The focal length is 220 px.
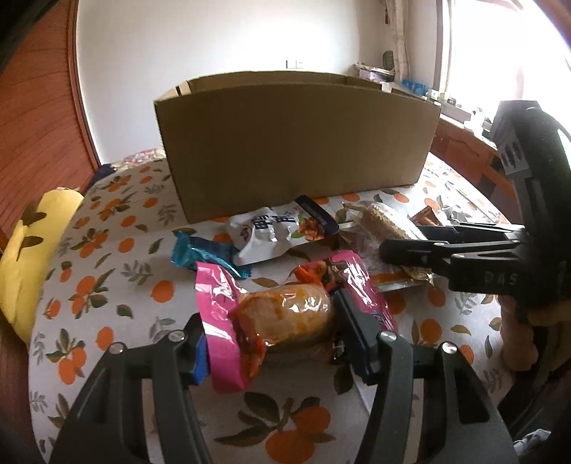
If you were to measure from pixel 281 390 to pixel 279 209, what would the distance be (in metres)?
0.16

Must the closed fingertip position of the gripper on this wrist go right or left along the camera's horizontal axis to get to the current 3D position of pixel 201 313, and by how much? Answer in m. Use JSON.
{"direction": "left", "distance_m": 0.035}

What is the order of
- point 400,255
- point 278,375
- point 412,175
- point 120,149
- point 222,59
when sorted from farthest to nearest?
1. point 120,149
2. point 222,59
3. point 412,175
4. point 400,255
5. point 278,375

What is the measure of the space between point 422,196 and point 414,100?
0.13m

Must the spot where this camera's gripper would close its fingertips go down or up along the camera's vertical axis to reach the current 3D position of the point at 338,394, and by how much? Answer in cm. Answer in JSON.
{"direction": "down", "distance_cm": 5.8}

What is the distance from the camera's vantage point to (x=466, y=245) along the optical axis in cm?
9.7

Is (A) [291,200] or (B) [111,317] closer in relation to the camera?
(B) [111,317]

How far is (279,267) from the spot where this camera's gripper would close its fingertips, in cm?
4.1

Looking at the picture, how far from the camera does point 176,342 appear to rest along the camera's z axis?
6.9 cm

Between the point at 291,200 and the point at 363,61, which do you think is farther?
the point at 363,61

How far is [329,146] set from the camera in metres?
0.19

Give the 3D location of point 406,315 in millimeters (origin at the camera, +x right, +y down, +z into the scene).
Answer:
(91, 59, 138)

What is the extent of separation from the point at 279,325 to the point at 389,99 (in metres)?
0.21

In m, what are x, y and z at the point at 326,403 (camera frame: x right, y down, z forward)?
(0.025, 0.096, 0.098)

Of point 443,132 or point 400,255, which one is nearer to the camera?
point 400,255

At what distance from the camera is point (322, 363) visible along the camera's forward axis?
116 millimetres

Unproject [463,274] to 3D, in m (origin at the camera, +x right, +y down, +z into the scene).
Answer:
(0.091, 0.019, 0.082)

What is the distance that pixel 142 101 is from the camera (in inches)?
51.19

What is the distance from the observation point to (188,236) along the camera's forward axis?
0.525ft

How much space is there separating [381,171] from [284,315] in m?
0.21

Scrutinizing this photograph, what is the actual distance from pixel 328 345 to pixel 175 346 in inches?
2.87

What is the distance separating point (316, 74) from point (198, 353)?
0.43m

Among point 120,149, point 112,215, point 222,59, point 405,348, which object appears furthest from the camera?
point 120,149

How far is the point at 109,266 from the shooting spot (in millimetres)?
161

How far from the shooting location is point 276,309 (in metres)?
0.09

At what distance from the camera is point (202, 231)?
196 millimetres

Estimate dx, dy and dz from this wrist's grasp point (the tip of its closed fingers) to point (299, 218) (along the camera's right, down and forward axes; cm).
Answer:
(1.4, -5.0, 5.5)
